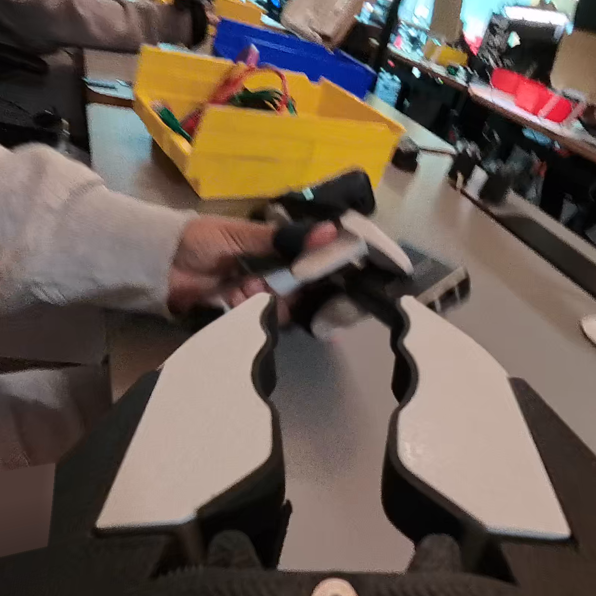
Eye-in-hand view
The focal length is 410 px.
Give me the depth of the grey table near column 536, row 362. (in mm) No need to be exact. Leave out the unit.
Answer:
377
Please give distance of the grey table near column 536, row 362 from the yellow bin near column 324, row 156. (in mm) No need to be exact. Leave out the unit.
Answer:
345
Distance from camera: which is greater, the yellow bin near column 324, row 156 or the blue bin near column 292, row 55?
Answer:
blue bin
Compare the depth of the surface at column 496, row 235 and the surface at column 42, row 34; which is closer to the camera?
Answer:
surface at column 496, row 235
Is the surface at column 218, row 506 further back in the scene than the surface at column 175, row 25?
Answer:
no
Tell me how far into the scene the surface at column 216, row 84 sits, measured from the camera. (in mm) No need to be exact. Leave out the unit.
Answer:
612
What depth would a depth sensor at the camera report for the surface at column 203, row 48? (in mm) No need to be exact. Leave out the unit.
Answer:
1055
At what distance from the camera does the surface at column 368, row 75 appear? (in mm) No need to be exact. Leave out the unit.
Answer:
871
